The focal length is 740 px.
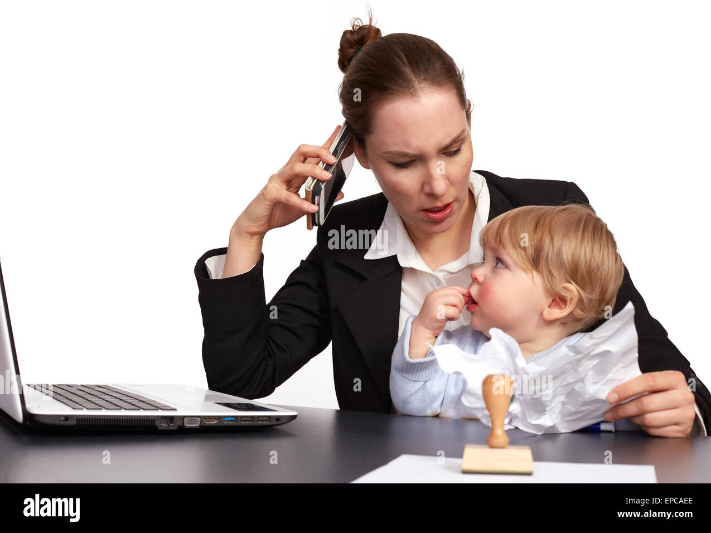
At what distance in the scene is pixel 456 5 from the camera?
317 centimetres

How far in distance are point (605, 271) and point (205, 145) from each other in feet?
7.65

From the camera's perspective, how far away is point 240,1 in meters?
3.44

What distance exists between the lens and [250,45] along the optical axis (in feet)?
11.3

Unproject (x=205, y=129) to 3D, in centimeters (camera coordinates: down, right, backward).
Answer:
(-62, -68, -338)

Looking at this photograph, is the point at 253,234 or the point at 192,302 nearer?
the point at 253,234

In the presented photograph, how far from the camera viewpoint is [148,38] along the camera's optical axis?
335 centimetres

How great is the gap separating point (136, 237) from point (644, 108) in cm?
221

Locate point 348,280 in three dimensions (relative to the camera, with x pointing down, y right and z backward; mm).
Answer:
(34, -17, -1857)

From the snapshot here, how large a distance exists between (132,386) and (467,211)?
36.4 inches

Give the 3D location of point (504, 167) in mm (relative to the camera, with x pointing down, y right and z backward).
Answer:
(-411, 618, -3074)

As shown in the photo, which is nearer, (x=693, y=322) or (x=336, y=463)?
(x=336, y=463)

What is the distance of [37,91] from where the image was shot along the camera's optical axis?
10.6 feet

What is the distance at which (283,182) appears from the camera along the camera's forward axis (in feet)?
5.86

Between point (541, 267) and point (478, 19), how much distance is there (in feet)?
6.65

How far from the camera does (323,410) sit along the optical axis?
136 cm

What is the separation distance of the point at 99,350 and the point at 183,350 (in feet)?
1.17

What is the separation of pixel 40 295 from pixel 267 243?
3.30 feet

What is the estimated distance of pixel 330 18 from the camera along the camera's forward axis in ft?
11.3

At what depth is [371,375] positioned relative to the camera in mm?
1770

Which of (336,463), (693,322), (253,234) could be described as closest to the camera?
(336,463)

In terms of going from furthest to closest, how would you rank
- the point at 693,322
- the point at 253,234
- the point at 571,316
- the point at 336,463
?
the point at 693,322 > the point at 253,234 > the point at 571,316 > the point at 336,463

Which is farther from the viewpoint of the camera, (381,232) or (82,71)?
(82,71)
